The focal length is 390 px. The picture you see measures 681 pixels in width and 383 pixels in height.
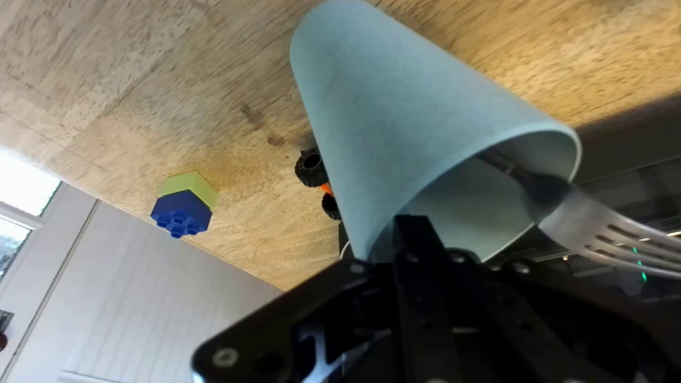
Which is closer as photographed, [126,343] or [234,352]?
[234,352]

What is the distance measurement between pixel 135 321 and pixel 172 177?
1360 mm

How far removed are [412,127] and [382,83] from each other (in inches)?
1.08

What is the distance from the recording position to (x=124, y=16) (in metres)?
0.22

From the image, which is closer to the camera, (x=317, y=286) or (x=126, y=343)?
(x=317, y=286)

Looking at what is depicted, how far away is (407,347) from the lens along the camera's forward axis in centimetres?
7.9

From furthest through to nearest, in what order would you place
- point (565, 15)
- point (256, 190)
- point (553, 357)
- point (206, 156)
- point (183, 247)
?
point (183, 247)
point (256, 190)
point (206, 156)
point (565, 15)
point (553, 357)

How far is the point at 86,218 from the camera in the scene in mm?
1448

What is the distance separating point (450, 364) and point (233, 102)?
0.24 metres

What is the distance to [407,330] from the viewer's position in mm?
87

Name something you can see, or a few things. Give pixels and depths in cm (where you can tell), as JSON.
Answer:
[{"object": "teal cup", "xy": [404, 107], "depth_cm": 12.9}, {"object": "grey fork", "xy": [590, 217]}]

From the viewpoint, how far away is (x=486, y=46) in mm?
227

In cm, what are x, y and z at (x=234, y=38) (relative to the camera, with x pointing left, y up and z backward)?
(6.4, 9.3, -23.1)

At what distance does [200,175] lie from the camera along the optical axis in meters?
0.34

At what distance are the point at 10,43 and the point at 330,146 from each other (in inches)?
8.99

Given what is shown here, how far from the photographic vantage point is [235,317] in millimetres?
1821

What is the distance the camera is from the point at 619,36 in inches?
8.60

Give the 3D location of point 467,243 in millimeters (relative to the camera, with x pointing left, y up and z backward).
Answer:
(-56, -22, -175)
